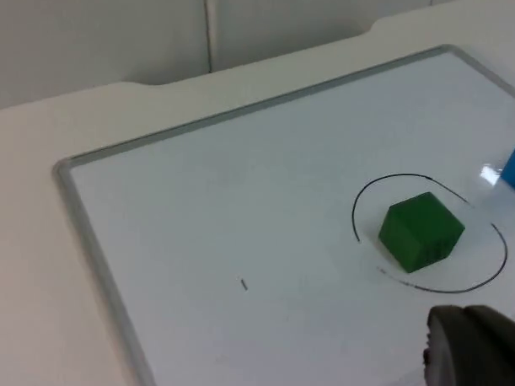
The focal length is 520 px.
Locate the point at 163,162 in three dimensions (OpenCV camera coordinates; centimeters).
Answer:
(-10.6, -3.5, 58.5)

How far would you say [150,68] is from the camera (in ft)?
2.358

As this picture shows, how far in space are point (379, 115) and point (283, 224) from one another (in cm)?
22.2

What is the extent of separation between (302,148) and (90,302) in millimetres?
290

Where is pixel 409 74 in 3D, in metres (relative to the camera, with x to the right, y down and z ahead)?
(0.209, -0.163, 0.720)

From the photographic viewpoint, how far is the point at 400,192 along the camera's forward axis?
56.5cm

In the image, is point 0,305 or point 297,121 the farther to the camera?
point 297,121

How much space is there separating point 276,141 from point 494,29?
18.07 inches

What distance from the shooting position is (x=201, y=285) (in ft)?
1.559

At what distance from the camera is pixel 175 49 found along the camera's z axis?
2.356 ft

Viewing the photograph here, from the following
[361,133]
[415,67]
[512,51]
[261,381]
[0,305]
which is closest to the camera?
[261,381]

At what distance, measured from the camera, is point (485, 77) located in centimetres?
72.3

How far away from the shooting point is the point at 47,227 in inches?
20.42

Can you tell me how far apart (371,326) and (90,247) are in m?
0.273

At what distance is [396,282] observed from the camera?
1.588 feet

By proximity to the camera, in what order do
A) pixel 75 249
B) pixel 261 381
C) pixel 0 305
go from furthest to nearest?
pixel 75 249 → pixel 0 305 → pixel 261 381

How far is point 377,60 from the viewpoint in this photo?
753mm

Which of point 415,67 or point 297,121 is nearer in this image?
point 297,121

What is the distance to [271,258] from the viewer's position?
1.632 feet

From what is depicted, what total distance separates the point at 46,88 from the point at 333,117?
36.6cm

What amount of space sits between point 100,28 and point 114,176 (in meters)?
0.203

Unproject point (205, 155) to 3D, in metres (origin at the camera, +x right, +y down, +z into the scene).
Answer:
(-0.060, -0.043, 0.594)

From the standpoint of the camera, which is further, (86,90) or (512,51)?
(512,51)
